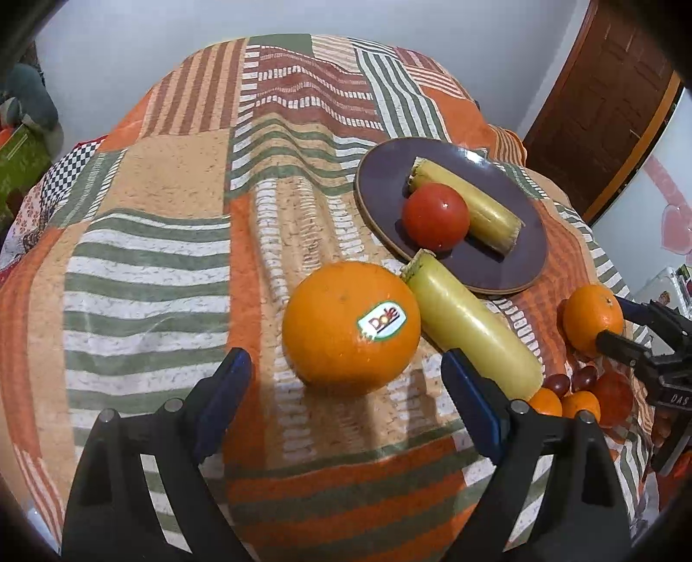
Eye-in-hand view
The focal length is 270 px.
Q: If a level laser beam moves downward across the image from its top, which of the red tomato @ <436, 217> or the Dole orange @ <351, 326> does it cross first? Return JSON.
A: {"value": "the red tomato"}
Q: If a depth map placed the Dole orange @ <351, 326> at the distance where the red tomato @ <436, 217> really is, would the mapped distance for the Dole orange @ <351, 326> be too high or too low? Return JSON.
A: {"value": "too high"}
